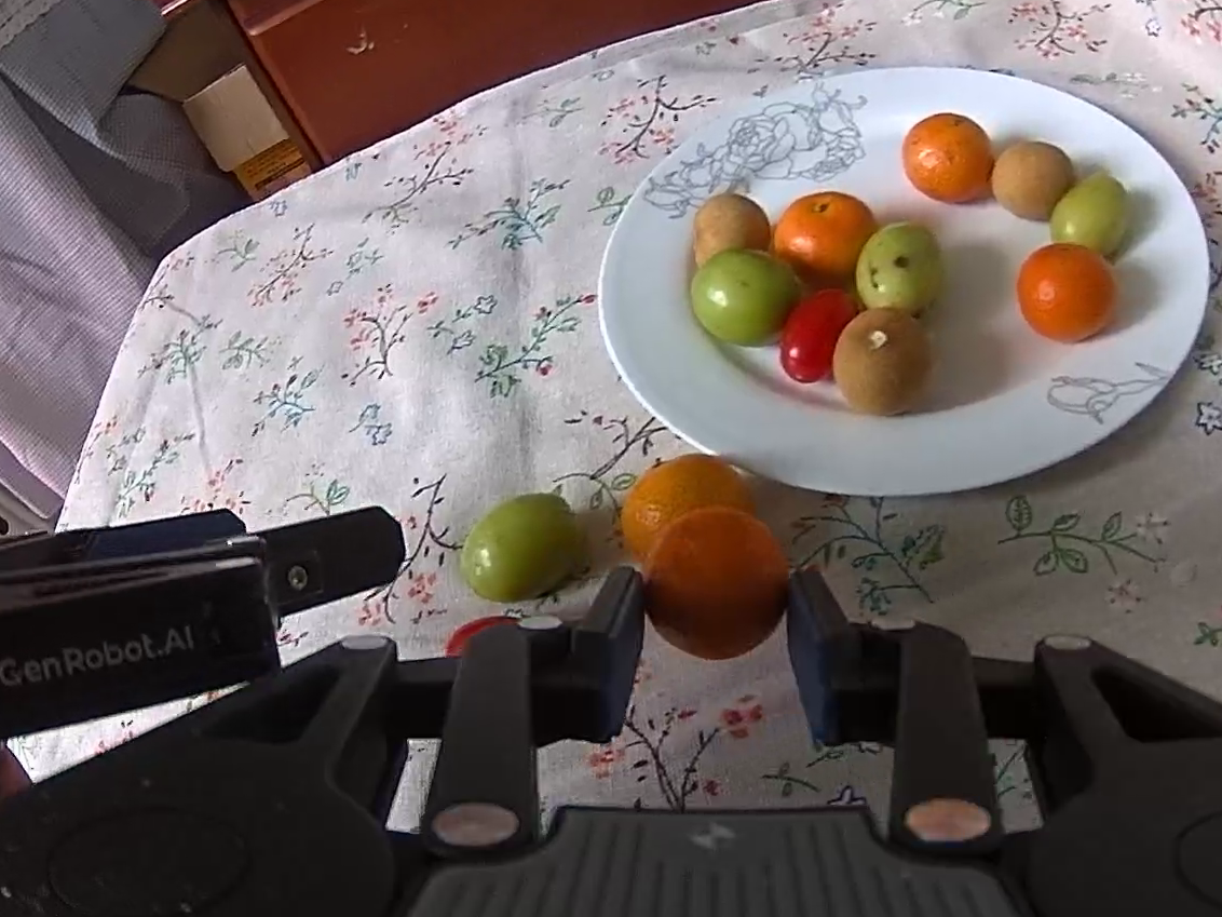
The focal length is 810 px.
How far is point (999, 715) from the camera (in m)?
0.086
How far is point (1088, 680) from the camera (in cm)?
7.7
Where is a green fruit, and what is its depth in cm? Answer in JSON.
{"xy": [519, 545], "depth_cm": 20.7}
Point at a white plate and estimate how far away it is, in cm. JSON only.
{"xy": [1132, 344], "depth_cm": 20.5}
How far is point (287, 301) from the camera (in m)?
0.353
